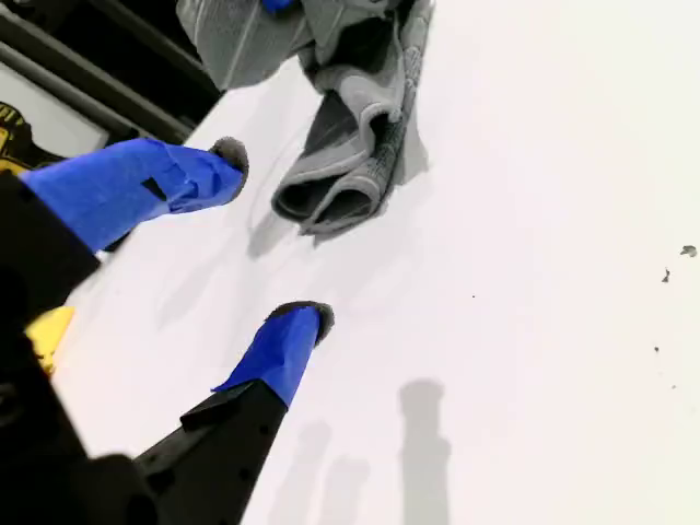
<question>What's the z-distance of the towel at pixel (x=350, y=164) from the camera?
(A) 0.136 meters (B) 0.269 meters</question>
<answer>B</answer>
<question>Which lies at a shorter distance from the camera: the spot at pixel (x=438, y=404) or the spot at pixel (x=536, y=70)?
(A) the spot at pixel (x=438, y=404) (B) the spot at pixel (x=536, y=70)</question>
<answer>A</answer>
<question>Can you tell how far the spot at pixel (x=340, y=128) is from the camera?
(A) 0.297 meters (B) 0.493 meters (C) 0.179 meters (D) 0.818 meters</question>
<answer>A</answer>
